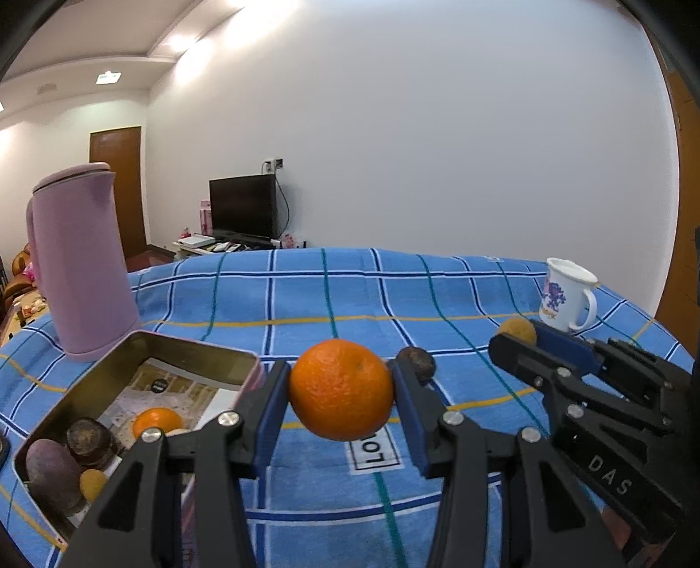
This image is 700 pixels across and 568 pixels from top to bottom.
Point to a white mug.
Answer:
(566,297)

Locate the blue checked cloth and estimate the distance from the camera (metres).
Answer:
[304,297], 0.355 metres

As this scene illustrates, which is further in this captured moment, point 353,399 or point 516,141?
point 516,141

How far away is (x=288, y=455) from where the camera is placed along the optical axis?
0.16 meters

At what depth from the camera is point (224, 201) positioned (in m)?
1.88

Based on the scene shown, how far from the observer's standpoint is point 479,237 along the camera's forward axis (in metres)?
1.23

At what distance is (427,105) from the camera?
1140 millimetres

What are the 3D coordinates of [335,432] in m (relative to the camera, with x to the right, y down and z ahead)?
(-0.005, 0.057, 0.093)

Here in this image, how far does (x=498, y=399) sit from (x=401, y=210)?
130.0cm

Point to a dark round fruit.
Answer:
(417, 361)

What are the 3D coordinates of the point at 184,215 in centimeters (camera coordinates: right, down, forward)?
(-183.5, -79.0, 254.8)

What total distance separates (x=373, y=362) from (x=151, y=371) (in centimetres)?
23.5

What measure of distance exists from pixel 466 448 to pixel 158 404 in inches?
9.42

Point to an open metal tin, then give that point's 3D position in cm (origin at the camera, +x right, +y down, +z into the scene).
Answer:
[141, 350], at (-20.9, 6.3, 20.5)

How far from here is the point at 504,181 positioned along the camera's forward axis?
108.1 centimetres

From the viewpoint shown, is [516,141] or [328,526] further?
[516,141]

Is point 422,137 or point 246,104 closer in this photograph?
point 422,137

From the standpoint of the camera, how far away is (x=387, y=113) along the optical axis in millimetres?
1254

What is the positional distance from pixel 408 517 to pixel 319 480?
2.48 inches

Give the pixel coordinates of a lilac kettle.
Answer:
(79, 261)

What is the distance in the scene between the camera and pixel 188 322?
0.31 m

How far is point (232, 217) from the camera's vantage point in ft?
6.21
